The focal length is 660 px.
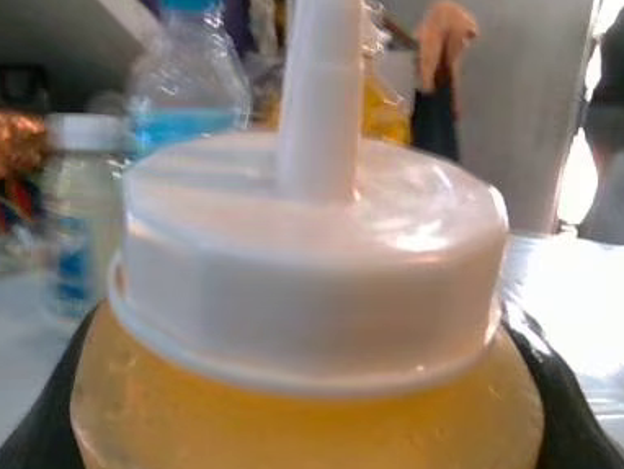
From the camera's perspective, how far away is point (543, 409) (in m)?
0.068

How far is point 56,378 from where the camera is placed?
64mm

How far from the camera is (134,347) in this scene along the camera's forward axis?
6.1cm

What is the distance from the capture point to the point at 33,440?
58 mm

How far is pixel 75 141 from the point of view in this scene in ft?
1.228

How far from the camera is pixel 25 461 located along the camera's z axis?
56mm

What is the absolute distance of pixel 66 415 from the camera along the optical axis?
6.0 cm

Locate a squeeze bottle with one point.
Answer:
(307, 443)
